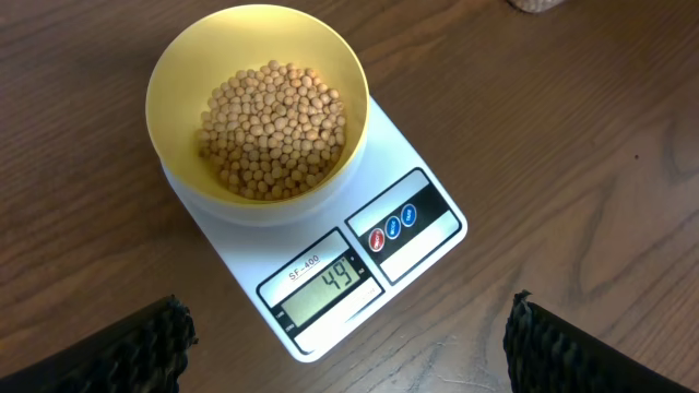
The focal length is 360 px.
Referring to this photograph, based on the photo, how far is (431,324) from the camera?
253 millimetres

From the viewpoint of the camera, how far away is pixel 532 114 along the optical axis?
0.298 metres

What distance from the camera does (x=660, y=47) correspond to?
324mm

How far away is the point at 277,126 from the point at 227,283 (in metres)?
0.115

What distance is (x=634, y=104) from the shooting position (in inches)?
12.16

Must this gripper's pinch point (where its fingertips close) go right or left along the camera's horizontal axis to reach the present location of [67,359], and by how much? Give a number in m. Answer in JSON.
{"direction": "left", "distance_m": 0.050}

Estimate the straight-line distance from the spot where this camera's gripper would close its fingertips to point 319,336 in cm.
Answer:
14.8

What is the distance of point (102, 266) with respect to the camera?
0.244 m

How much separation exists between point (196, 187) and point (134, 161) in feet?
0.385

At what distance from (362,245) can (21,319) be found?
0.231 metres

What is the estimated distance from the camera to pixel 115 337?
0.236 feet

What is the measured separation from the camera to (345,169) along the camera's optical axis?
188 millimetres

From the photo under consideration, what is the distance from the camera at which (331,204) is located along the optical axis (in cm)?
24.4

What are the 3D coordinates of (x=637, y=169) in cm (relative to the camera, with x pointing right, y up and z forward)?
(23.9, 2.3, 29.5)

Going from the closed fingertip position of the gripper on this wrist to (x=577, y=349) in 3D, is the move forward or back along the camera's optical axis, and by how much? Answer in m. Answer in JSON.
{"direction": "back", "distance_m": 0.022}

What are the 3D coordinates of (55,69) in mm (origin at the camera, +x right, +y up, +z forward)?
(-232, 100, 274)

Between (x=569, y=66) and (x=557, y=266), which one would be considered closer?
(x=557, y=266)

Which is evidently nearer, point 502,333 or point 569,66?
point 502,333

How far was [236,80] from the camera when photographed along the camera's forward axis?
23.5 cm

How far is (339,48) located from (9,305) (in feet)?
0.896

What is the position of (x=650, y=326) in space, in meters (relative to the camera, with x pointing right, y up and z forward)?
(0.226, -0.099, 0.266)

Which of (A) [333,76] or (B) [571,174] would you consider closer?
(A) [333,76]

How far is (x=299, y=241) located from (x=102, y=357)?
6.69 inches

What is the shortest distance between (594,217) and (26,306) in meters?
0.418

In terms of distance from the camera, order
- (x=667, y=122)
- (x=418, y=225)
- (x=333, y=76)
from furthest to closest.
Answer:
(x=667, y=122)
(x=418, y=225)
(x=333, y=76)

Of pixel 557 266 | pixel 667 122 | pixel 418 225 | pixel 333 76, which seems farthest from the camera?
pixel 667 122

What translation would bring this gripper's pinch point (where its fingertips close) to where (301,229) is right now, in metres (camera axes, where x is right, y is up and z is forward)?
(-0.033, 0.012, 0.144)
